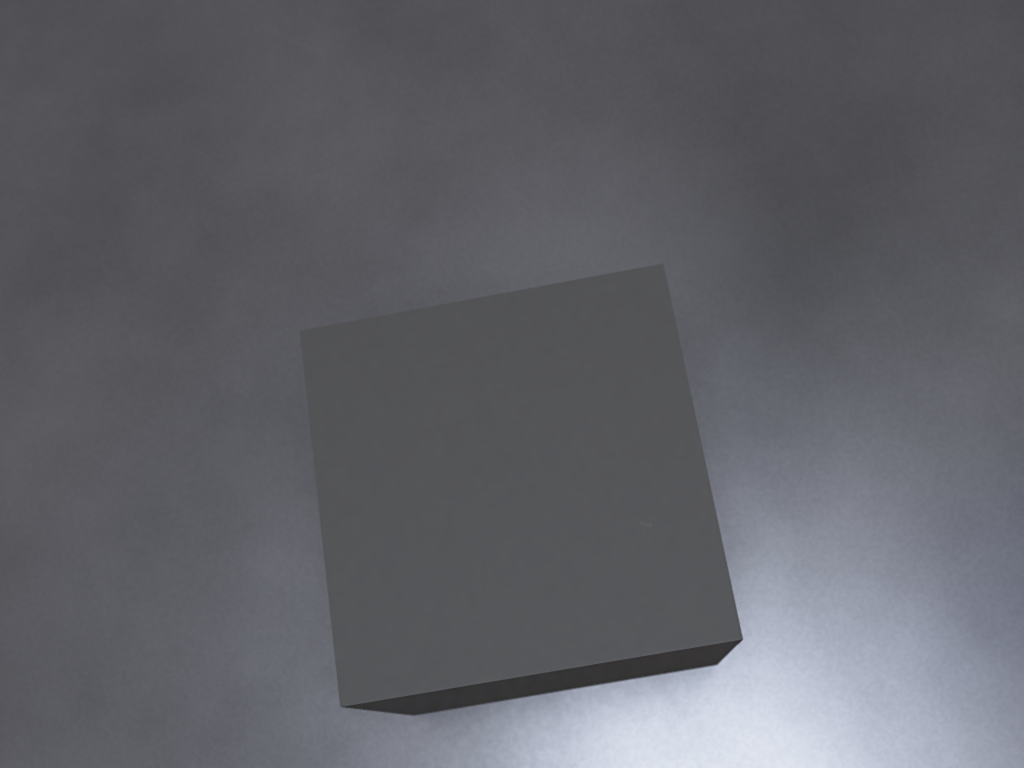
> Estimate the distance that separates the cube at pixel [514, 497] and the surface at [646, 449].
A: 2.2 cm B: 0.5 cm C: 1.1 cm D: 0.3 cm
A
> Estimate the distance that separates the surface at [928, 242] and the surface at [594, 336].
A: 46.7 cm B: 10.1 cm C: 21.7 cm
B
> Estimate the distance that separates the surface at [693, 667] and the surface at [339, 638].
A: 7.9 cm B: 3.8 cm C: 16.2 cm D: 1.8 cm
A
